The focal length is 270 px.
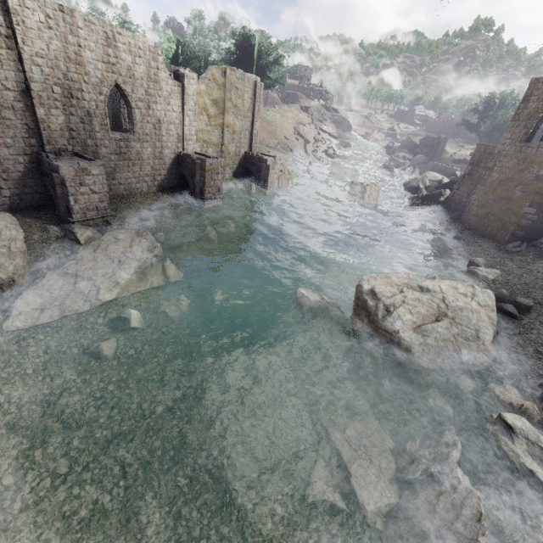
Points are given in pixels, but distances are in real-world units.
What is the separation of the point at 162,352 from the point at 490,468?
11902 millimetres

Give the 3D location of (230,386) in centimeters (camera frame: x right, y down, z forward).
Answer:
(-159, 445, 1052)

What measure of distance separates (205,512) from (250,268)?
12.2 metres

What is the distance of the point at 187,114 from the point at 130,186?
746 centimetres

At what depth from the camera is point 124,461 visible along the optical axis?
7926 mm

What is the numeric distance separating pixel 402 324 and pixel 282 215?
1702cm

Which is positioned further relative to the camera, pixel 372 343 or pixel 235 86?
pixel 235 86

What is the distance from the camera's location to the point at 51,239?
14328mm

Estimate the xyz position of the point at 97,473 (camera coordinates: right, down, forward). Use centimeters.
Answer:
(-483, 563, 756)

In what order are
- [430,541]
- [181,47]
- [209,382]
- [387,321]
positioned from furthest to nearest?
[181,47] → [387,321] → [209,382] → [430,541]

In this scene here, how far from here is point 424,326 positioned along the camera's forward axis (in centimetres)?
1135

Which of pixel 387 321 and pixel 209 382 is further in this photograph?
pixel 387 321

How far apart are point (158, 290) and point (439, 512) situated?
13.4 metres

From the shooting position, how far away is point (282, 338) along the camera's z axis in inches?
518

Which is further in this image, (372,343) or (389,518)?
(372,343)

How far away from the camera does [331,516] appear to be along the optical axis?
24.6 feet

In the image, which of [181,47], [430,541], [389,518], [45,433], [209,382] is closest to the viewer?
[430,541]

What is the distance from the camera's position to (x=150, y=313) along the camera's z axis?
12.7m

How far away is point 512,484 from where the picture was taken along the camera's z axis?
26.0 feet

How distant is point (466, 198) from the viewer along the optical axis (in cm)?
2734

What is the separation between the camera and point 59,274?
12414mm

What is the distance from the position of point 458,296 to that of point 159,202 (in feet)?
66.7

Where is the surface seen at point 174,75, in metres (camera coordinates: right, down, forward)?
(-7.39, -14.87, 20.64)
